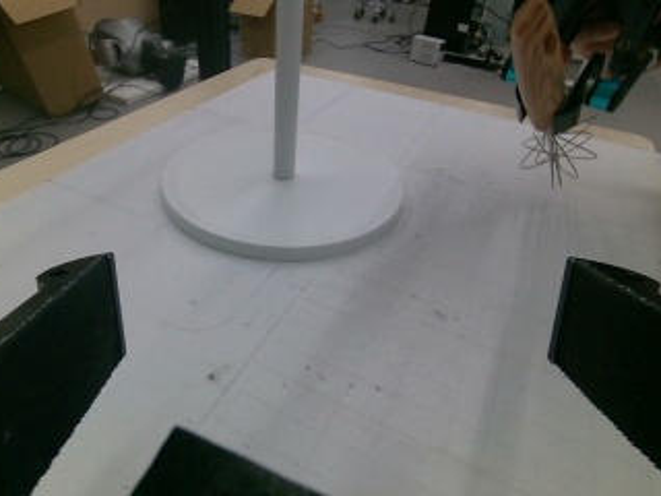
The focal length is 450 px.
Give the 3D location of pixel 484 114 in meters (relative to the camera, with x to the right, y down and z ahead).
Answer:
(0.199, -0.175, 0.605)

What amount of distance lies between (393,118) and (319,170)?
0.620 ft

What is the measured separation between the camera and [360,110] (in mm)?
564

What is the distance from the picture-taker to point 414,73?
2889 millimetres

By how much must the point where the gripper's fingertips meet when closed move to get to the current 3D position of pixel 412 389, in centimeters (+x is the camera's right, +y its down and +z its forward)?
(4.4, 6.9, 13.2)

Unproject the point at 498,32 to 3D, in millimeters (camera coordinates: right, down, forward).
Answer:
(1079, -1398, 2991)

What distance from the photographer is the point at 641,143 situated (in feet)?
1.88

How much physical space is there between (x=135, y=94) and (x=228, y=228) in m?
2.17

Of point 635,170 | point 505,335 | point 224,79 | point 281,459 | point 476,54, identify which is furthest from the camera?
point 476,54

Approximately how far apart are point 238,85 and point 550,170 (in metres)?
0.40

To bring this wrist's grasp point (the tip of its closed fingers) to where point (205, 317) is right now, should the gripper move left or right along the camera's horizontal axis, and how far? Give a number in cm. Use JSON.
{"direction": "left", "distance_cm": 7.7}

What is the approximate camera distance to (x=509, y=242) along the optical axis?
36.6 cm

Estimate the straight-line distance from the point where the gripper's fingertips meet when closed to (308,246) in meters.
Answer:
0.20

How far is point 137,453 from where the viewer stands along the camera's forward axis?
0.656 ft

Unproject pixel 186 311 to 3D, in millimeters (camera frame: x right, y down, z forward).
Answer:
(-90, 39, 273)

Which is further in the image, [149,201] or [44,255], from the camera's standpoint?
[149,201]

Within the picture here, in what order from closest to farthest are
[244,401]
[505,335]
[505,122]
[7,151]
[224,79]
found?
[244,401], [505,335], [505,122], [224,79], [7,151]

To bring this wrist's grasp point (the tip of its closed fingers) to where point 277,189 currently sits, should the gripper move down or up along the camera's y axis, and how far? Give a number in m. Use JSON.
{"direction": "up", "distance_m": 0.057}

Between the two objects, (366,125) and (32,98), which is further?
(32,98)

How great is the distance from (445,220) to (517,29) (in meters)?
0.15

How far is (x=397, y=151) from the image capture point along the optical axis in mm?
479

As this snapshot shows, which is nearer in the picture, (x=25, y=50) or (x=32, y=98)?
(x=25, y=50)

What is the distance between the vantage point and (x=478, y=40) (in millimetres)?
3001

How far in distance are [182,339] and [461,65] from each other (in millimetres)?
3281

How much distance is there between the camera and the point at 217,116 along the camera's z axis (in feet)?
1.68

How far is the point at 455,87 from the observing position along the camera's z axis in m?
2.73

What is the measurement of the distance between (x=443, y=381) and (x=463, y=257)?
0.392 feet
